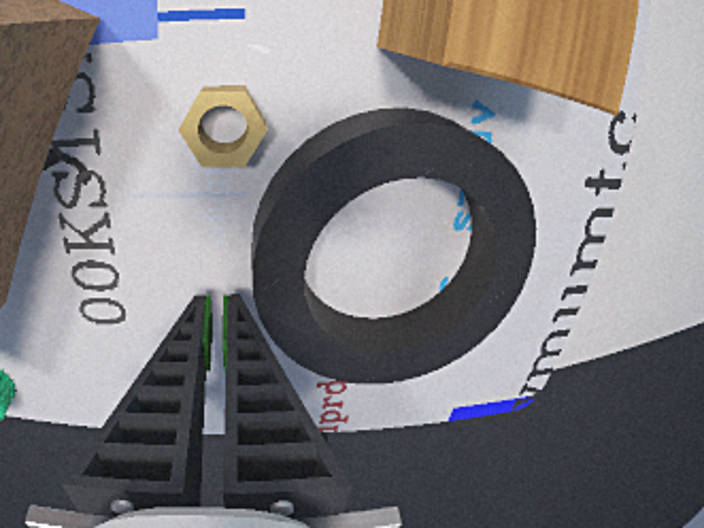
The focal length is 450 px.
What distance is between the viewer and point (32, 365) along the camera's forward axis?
0.186 meters

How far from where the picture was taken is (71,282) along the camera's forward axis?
0.167m

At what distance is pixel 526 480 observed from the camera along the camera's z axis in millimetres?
1629

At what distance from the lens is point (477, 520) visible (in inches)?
68.88

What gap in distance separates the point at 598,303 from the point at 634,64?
0.131m

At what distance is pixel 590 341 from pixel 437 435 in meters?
1.146

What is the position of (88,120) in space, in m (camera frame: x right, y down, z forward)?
(-0.093, -0.052, 0.136)

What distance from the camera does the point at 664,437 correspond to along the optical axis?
1862mm

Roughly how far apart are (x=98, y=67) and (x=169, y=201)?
57mm

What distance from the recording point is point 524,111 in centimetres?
17.1

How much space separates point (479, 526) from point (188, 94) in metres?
2.192

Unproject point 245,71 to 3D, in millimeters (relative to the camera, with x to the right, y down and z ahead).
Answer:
(-34, -66, 141)

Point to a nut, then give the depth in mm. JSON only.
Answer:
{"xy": [215, 147], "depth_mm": 145}

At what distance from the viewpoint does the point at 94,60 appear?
12.6cm

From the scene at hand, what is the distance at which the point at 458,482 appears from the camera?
149.7 centimetres
